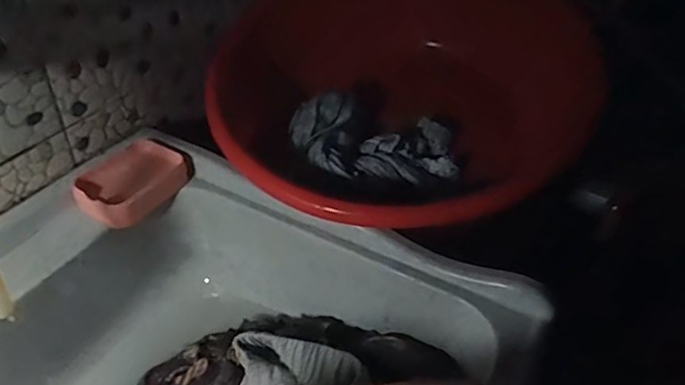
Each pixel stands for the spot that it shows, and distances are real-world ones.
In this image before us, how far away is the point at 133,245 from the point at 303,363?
274 millimetres

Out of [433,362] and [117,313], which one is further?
[117,313]

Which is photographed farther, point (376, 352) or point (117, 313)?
point (117, 313)

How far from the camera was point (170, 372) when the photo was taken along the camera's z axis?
0.66m

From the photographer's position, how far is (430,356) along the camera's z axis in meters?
0.61

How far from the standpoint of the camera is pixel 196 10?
77.7 cm

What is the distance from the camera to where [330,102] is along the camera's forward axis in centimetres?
80.9

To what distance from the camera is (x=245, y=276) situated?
2.400ft

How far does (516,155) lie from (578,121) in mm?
166

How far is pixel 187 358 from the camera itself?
674mm

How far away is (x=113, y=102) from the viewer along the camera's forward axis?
2.275 ft

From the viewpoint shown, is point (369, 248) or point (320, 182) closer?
point (369, 248)

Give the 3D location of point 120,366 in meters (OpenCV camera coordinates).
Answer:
(-0.278, 0.218, 0.687)

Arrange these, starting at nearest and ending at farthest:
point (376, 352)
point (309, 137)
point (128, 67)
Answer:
point (376, 352) → point (128, 67) → point (309, 137)

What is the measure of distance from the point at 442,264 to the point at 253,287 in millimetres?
268

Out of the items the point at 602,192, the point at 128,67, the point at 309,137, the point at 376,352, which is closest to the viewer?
the point at 376,352

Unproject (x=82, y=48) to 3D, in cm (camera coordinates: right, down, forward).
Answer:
(-29.6, -16.5, 62.8)

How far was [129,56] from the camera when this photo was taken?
68.8 centimetres

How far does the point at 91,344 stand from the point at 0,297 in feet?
0.68

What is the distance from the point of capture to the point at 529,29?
2.558 ft

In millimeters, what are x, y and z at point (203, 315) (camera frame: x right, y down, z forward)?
(-186, 165, 738)

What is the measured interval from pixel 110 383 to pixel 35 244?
19.8 cm

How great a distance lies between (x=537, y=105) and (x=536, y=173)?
192 millimetres
